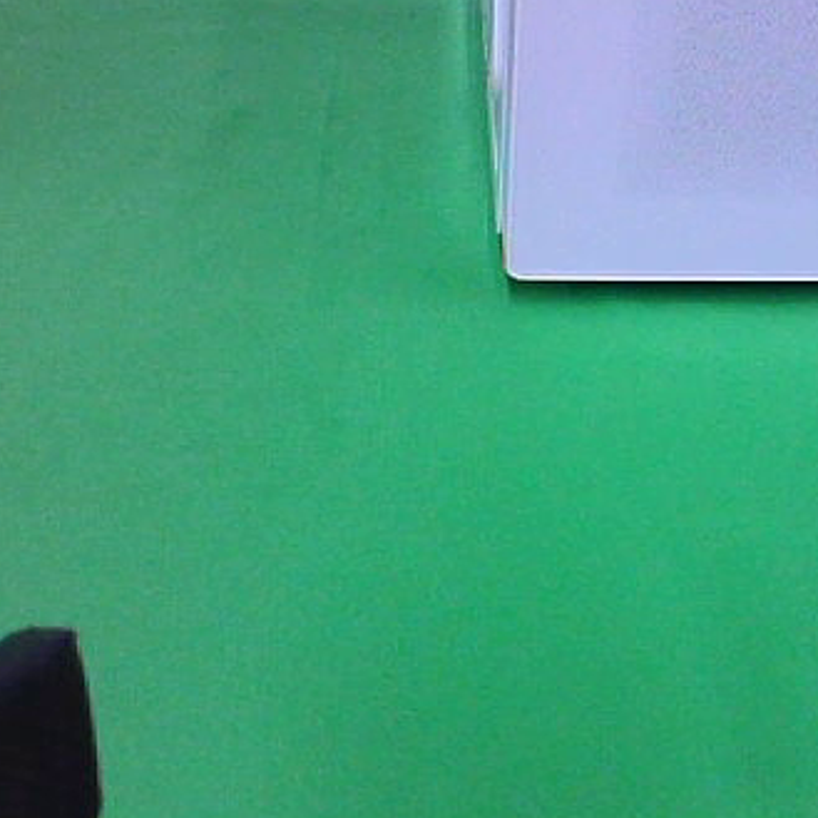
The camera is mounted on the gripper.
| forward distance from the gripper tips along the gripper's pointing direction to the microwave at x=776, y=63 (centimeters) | 39 |
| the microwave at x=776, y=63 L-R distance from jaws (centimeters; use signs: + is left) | -8 |
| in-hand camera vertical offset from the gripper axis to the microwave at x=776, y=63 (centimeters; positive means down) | -2 |
